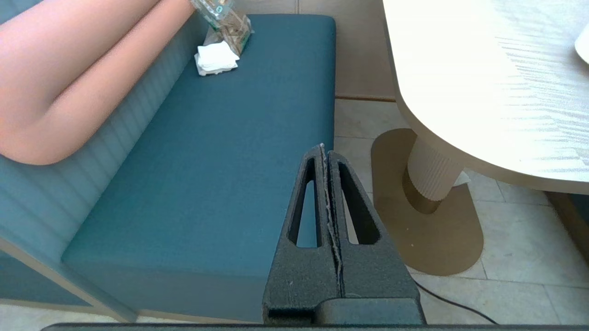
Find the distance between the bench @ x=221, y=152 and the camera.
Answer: 78.0cm
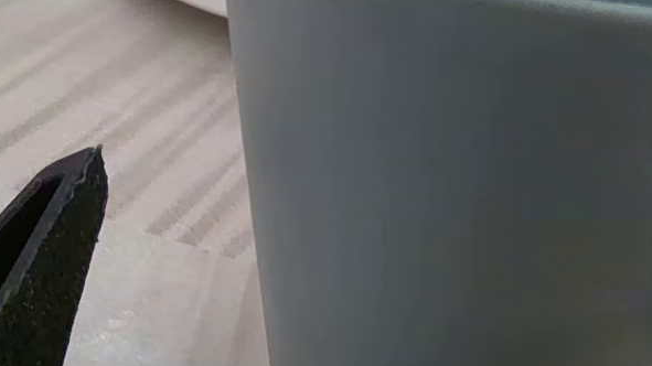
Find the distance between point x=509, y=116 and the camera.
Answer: 6.8cm
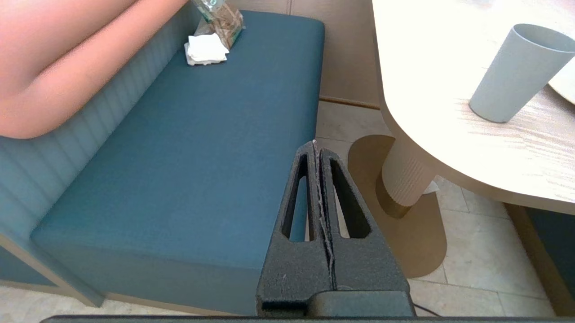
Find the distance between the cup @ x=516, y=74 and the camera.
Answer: 37.1cm
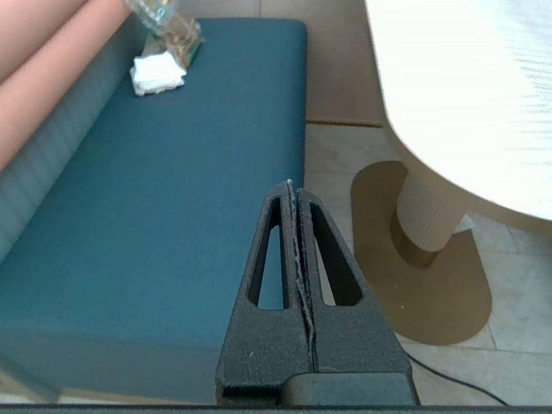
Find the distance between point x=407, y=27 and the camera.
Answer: 60.3cm
